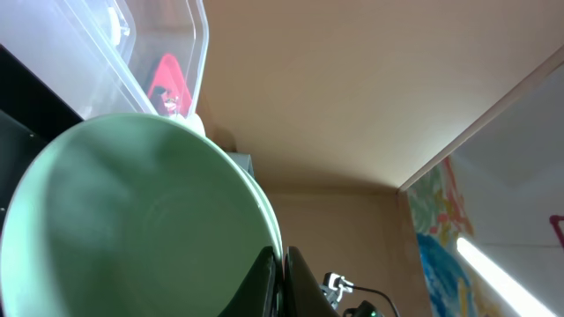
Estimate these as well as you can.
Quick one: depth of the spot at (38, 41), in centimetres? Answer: Around 22.9 centimetres.
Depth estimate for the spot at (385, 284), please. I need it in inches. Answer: 45.0 inches from the camera.
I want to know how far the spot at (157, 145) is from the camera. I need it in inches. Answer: 4.8 inches from the camera.
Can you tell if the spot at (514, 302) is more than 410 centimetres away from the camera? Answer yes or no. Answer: No
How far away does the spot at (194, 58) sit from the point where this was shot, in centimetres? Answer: Looks like 33.1 centimetres.
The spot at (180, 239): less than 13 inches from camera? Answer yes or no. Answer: Yes
